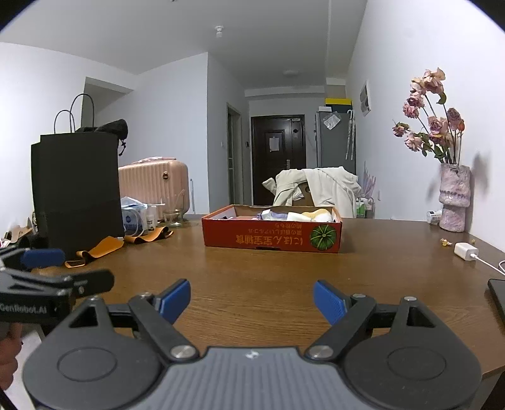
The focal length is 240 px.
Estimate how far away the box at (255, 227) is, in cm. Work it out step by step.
Actual size ≈ 32.0 cm
Endpoints: (202, 226), (341, 230)
Size in pixels = sqrt((341 - 202)^2 + (230 - 226)^2) = 139 px
Distance = focal length * actual size / size in pixels = 240 * 32.0 / 139 = 55.3 cm
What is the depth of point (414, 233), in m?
0.615
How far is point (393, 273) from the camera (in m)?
0.374
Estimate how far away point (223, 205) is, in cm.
370.7
